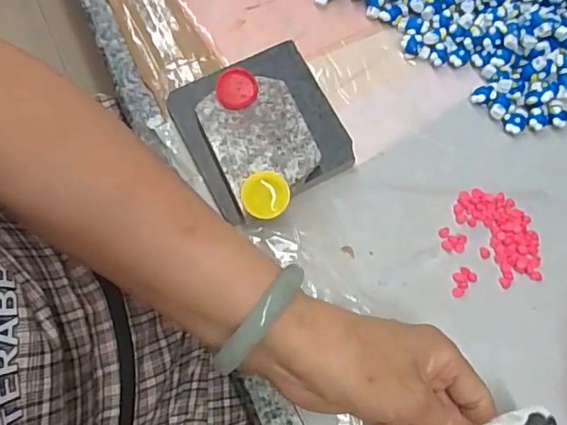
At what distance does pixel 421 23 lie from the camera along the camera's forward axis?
385 mm

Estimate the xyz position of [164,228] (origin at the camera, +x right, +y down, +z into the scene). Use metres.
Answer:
(-0.057, 0.007, 0.249)

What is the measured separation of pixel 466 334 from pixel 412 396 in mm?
100

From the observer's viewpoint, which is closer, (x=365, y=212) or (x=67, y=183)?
(x=67, y=183)

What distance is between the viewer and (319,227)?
34.7cm

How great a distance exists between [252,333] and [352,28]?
254 mm

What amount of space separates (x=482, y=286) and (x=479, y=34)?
0.18 metres

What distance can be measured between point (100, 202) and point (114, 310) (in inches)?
5.58

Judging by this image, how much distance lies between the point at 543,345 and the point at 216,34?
31.3 cm

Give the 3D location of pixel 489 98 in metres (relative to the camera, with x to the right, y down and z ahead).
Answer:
(0.149, -0.083, 0.374)

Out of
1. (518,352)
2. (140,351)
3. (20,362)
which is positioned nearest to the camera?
(20,362)

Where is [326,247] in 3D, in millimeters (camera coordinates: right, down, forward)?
(29, 23, 344)

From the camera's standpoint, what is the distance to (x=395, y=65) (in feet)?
1.27

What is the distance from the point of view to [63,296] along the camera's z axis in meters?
0.33

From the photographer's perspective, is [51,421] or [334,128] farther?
[334,128]

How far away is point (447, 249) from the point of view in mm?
349

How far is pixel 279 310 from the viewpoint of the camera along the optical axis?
0.819ft

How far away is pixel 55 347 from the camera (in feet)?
0.85

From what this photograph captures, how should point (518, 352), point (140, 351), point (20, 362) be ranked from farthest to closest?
point (140, 351), point (518, 352), point (20, 362)

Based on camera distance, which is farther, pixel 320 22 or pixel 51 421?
pixel 320 22

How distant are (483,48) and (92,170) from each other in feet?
0.95

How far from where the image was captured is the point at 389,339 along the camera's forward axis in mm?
260

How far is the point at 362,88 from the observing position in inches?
14.90
